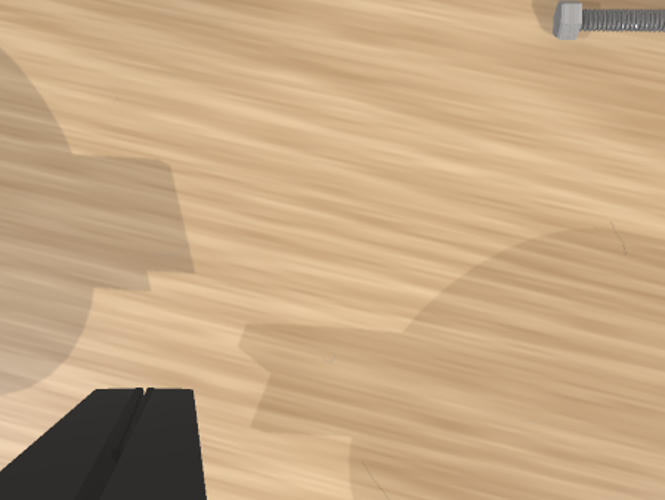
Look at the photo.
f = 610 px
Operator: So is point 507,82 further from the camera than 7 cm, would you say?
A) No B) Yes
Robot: B
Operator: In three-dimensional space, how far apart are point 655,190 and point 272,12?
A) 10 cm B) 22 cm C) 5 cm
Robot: A
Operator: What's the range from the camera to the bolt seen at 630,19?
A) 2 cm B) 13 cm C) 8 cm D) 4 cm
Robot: B
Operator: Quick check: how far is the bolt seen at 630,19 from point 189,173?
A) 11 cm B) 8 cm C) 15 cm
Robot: A
